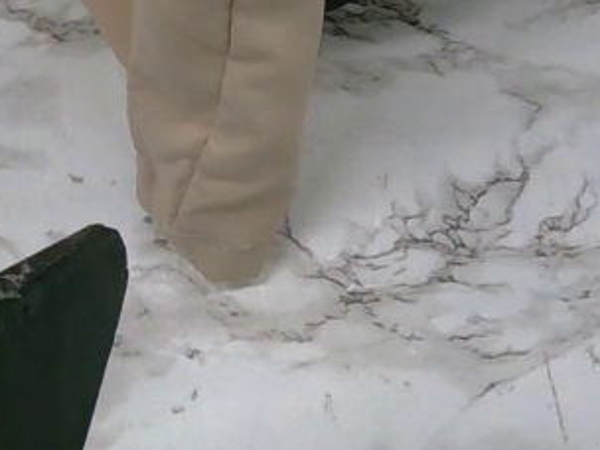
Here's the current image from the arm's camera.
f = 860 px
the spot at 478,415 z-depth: 12.4 inches
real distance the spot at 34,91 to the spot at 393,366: 7.0 inches
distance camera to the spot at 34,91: 13.9 inches
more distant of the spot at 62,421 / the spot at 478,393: the spot at 478,393
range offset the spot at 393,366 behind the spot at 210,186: 1.8 inches
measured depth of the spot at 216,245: 11.9 inches
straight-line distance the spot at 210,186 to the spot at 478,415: 5.1 inches
